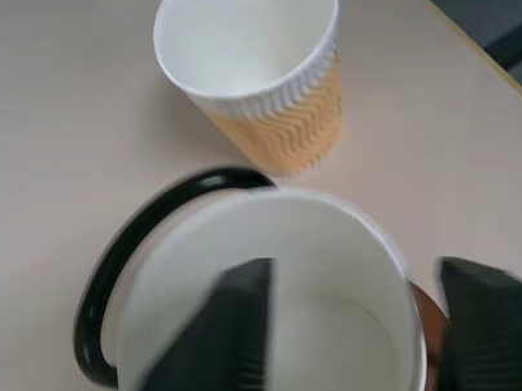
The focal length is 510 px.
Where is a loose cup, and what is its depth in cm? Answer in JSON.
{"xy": [255, 46], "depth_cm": 23.2}
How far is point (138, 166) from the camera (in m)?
0.275
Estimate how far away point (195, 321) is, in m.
0.078
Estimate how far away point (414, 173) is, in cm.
24.5
